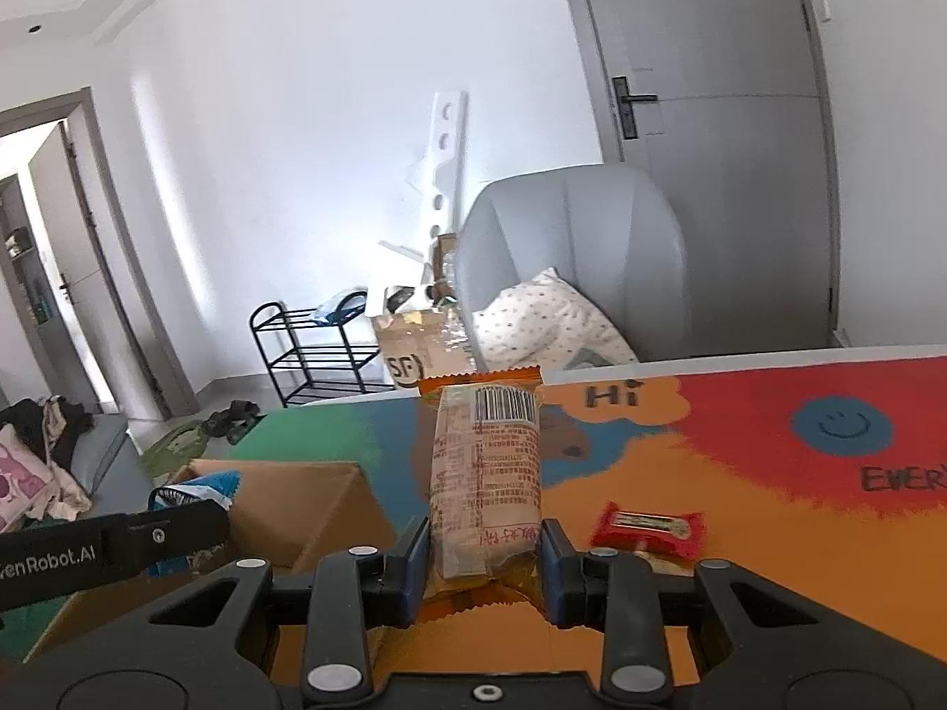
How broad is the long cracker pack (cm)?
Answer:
3.0
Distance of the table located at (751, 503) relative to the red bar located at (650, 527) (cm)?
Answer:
8.5
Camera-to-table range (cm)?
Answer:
32.9
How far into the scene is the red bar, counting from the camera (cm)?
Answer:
31.2
